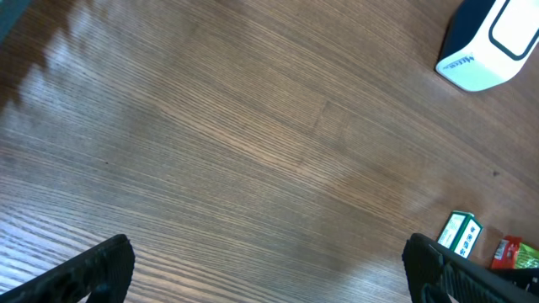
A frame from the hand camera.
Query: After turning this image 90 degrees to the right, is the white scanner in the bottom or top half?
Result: bottom
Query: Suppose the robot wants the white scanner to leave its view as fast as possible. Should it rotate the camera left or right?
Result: left
